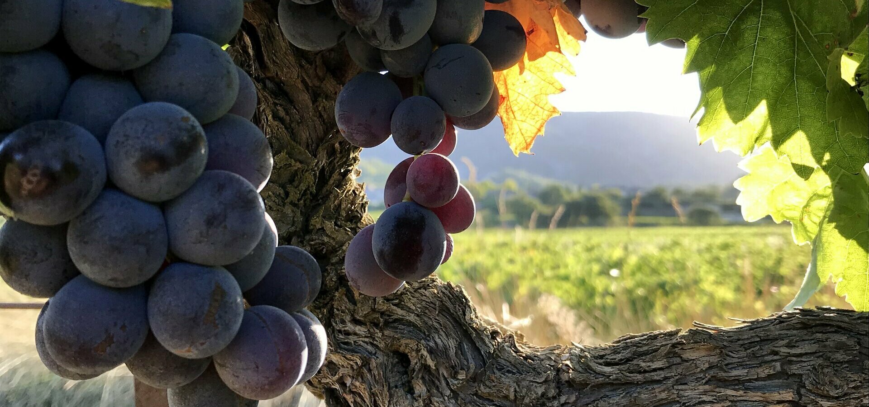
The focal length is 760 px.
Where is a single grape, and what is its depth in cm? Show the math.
Pixel: (191, 77)
Opposite edges: (136, 69), (237, 88)
Span in the image = √((237 − 136)² + (88 − 69)²) = 103 px
Physical span ≈ 1.7 cm
Distance = focal length × physical span / span in the image = 760 × 1.7 / 103 = 12.5 cm
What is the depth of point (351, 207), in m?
0.15
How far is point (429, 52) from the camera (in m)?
0.13
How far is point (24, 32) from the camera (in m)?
0.12
